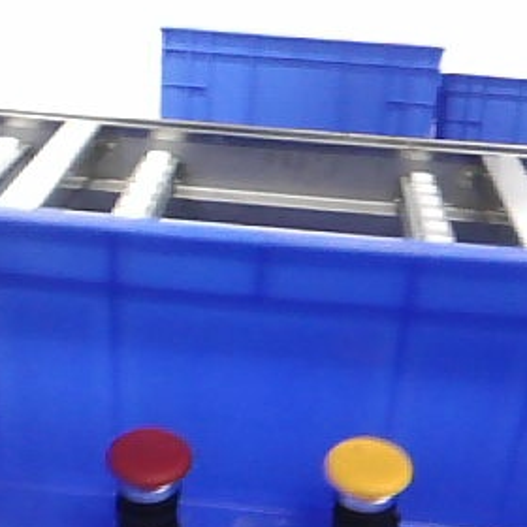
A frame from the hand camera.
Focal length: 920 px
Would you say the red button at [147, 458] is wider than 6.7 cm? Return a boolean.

False

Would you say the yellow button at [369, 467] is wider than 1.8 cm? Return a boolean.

True

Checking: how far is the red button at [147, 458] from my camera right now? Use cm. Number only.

41.5

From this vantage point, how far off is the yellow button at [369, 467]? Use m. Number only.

0.411

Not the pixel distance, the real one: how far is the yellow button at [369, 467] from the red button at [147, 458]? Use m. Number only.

0.099

